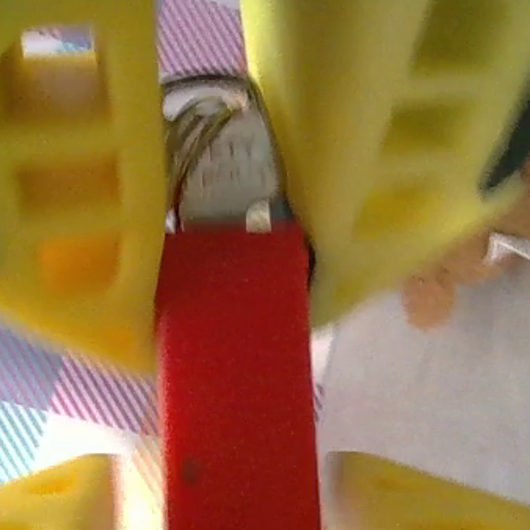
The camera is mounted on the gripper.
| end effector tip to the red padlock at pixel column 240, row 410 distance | 2.4 centimetres |
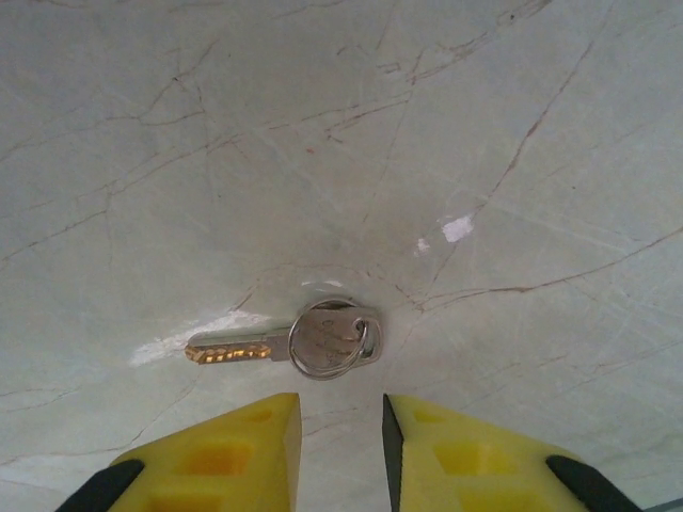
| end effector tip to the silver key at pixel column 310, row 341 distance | 2.5 centimetres |
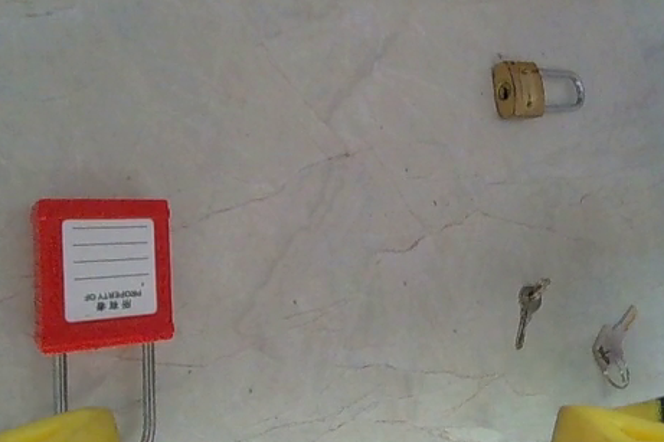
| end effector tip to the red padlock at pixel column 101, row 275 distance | 10.5 centimetres |
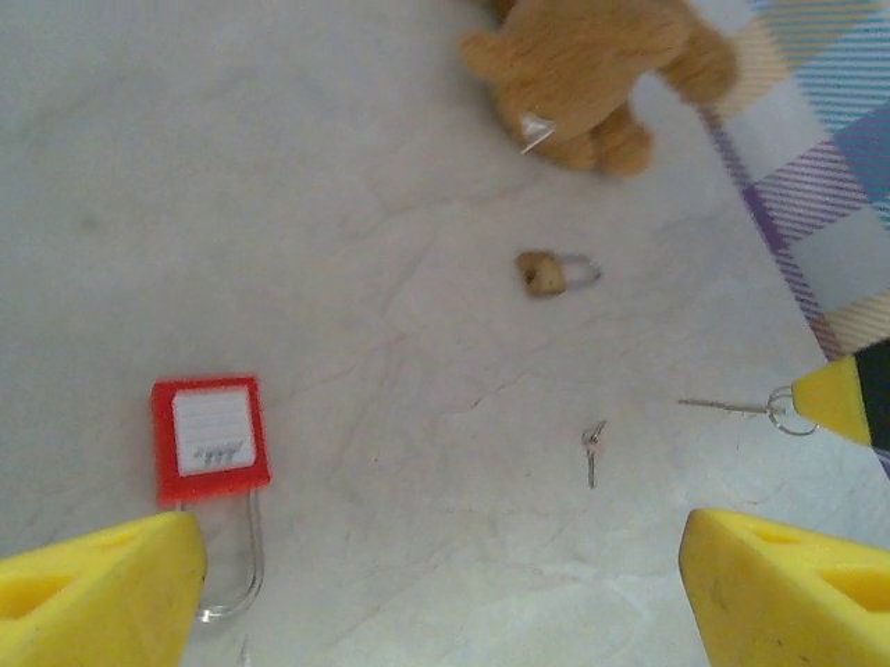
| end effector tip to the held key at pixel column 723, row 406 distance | 39.7 centimetres |
